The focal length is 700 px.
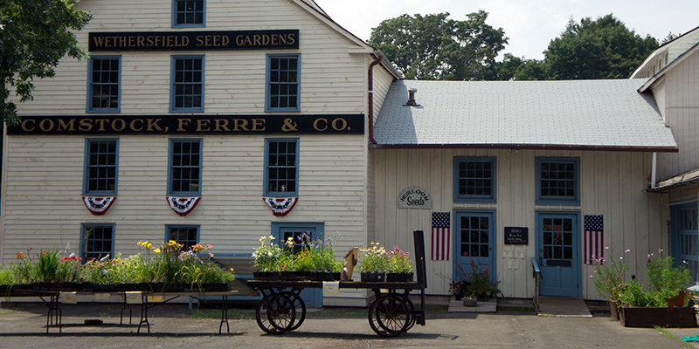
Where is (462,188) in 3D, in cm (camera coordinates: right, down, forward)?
(288, 37, 1772)

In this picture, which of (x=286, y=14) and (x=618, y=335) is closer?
(x=618, y=335)

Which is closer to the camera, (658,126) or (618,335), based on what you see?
(618,335)

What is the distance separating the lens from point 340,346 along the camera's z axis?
10.8 meters

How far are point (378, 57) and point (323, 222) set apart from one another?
432 cm

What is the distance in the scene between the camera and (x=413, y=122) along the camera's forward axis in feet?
59.6

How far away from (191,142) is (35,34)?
428 centimetres

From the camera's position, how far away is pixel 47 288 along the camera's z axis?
12.4 m

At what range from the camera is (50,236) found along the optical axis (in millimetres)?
17422

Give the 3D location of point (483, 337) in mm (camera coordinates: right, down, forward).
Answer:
(2286, 2778, 11867)

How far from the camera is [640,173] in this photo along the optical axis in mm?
16984

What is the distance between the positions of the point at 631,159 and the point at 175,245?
1118 cm

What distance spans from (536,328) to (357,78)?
7266 millimetres

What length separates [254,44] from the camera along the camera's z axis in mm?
17312

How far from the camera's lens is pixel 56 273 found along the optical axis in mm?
12523

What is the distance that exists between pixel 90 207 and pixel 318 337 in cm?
833

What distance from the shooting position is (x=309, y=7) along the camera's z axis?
17000mm

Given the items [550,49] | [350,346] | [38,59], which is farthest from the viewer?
[550,49]

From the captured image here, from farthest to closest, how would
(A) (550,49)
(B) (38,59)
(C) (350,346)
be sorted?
(A) (550,49)
(B) (38,59)
(C) (350,346)

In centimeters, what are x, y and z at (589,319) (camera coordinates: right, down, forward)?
(498, 302, 1445)

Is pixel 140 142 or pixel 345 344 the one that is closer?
pixel 345 344

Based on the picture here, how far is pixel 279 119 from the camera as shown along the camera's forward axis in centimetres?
1705

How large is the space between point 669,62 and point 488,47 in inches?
1116
